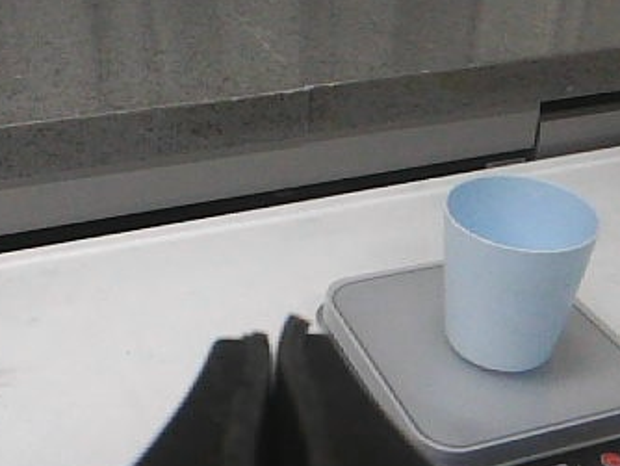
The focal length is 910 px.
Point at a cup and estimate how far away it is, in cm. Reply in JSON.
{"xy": [520, 268], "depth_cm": 42.9}
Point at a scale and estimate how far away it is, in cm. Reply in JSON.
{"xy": [529, 396], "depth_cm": 46.1}
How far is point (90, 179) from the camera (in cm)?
63.9
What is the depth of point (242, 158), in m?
0.67
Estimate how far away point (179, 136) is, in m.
0.64
